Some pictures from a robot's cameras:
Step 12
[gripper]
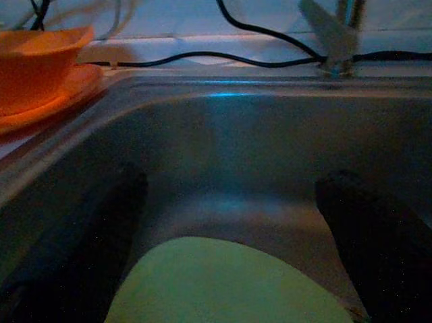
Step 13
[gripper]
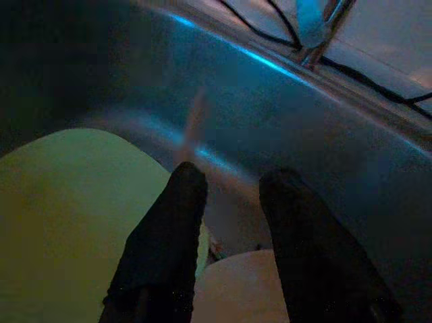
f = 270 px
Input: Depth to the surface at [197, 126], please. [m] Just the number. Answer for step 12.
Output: 0.314
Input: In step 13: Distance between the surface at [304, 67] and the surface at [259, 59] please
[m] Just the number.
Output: 0.057
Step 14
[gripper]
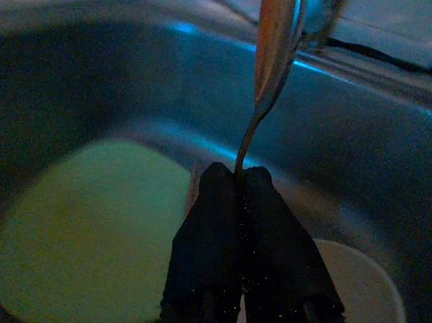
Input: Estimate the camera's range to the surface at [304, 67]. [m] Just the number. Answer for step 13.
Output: 0.330
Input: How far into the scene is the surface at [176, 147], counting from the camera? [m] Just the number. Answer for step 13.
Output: 0.397
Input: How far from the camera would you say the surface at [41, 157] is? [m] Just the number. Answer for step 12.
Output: 0.212
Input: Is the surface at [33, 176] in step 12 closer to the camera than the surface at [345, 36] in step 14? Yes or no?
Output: yes
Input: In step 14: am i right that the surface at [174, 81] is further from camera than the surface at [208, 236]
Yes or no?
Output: yes
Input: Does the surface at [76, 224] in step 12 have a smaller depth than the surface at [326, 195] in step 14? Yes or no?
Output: yes
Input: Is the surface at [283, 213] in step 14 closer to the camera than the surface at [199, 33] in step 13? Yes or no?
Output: yes
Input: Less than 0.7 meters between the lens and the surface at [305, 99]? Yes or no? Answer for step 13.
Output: yes
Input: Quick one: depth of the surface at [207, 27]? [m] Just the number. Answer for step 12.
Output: 0.358
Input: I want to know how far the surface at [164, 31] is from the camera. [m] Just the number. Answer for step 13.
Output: 0.334
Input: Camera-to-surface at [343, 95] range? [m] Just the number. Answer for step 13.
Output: 0.321
